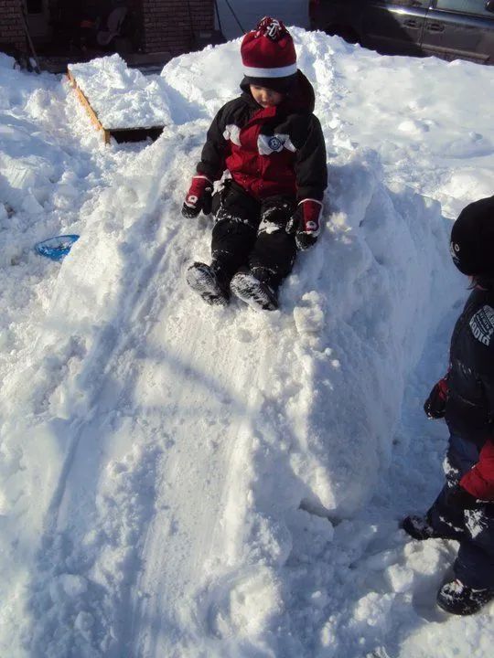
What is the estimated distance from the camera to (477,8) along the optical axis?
23.0 feet

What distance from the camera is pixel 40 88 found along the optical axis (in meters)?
7.12

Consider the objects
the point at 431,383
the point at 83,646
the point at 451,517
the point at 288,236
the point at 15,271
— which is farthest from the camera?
the point at 15,271

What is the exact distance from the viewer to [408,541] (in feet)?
7.72

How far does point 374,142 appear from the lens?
5879mm

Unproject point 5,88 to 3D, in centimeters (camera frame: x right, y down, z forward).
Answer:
(-297, -296, 692)

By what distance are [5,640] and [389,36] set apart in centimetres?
854

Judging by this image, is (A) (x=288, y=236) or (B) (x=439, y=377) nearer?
(A) (x=288, y=236)

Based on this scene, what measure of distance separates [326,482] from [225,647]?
71 cm

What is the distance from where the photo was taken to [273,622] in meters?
1.94

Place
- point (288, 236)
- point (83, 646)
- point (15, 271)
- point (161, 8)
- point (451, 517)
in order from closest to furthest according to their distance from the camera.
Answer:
point (83, 646)
point (451, 517)
point (288, 236)
point (15, 271)
point (161, 8)

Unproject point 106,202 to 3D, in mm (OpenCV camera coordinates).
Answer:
(-858, -774, 3441)

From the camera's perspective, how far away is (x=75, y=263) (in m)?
3.21

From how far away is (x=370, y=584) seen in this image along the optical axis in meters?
2.19

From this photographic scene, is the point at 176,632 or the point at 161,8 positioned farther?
the point at 161,8

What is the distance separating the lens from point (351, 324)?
2.82m

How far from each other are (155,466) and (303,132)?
68.6 inches

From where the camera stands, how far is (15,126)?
5699 millimetres

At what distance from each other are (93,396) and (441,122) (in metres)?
5.40

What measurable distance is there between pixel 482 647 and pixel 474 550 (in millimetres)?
330

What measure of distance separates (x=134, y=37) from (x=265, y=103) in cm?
786

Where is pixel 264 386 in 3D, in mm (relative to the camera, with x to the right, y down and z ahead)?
(77, 248, 2441)
